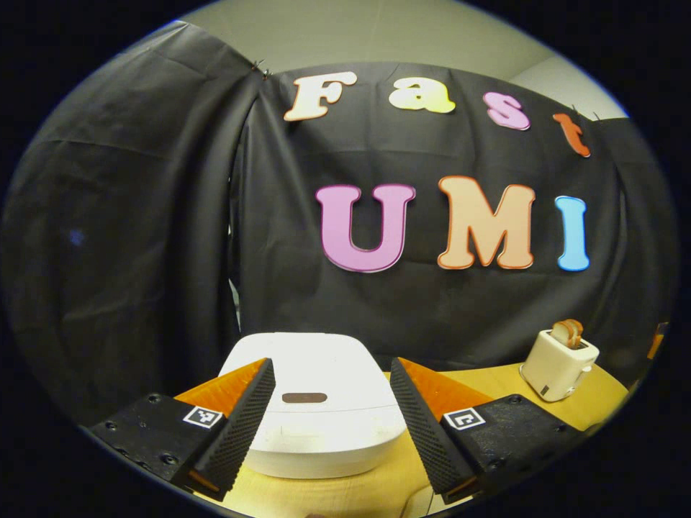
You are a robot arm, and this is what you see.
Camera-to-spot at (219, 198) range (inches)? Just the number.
24.1
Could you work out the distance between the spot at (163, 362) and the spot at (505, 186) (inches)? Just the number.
42.1
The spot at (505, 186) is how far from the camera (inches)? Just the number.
20.9
